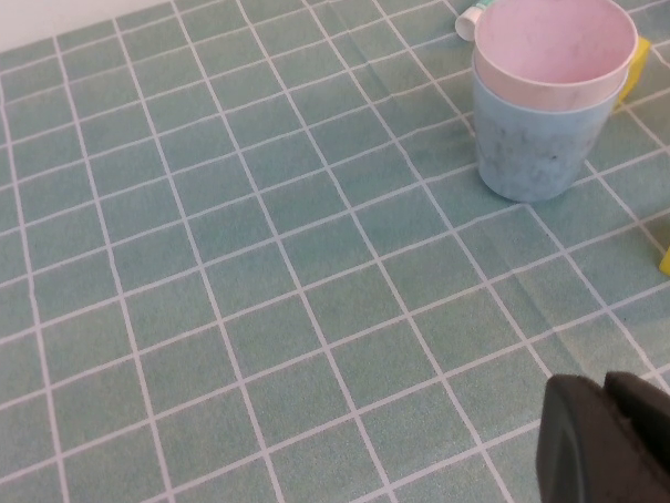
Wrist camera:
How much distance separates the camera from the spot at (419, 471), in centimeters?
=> It's roughly 31.6cm from the lens.
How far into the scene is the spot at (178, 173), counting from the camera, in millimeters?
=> 442mm.
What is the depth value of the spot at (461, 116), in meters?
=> It's roughly 0.446m from the lens.
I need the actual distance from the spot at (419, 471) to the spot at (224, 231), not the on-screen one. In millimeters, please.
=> I'd say 183mm.
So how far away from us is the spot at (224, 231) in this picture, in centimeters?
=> Approximately 41.0cm.
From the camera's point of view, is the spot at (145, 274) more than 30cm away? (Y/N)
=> Y
